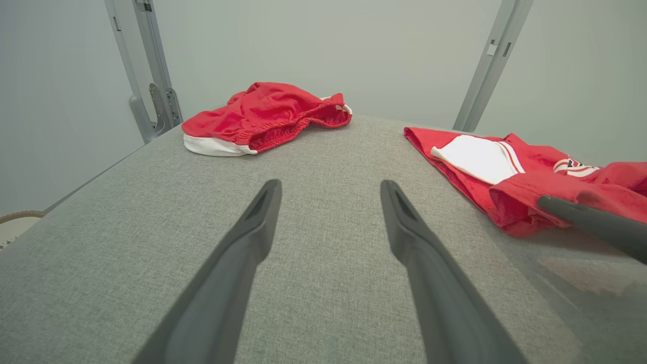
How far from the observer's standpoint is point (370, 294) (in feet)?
0.610

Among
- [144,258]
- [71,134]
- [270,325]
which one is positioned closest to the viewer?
[270,325]

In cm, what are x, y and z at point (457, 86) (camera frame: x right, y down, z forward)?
(36.6, -24.2, 67.1)

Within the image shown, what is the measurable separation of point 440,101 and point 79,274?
791mm

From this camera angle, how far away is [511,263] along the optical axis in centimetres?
21.3

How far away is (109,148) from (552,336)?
922 millimetres

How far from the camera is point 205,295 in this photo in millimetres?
62

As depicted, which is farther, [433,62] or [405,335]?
[433,62]

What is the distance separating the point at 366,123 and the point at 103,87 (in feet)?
2.218

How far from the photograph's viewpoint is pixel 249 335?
16.1 centimetres

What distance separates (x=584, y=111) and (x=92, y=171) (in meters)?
1.309

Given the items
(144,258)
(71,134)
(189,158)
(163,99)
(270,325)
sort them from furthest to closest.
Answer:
(163,99) → (71,134) → (189,158) → (144,258) → (270,325)

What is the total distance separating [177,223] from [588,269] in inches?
14.78

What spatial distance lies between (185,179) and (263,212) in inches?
8.76

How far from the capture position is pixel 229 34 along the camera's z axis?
0.672m

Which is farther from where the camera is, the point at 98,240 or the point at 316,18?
the point at 316,18

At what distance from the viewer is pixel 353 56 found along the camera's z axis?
2.169ft

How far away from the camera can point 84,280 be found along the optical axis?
0.590ft

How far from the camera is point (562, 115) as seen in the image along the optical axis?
0.643 m

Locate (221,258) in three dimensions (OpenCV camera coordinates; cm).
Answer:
(-3.0, 2.4, 7.2)

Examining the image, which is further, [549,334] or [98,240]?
[98,240]

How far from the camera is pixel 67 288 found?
0.174 metres

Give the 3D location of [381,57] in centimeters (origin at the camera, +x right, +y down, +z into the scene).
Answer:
(15.3, -31.0, 65.2)
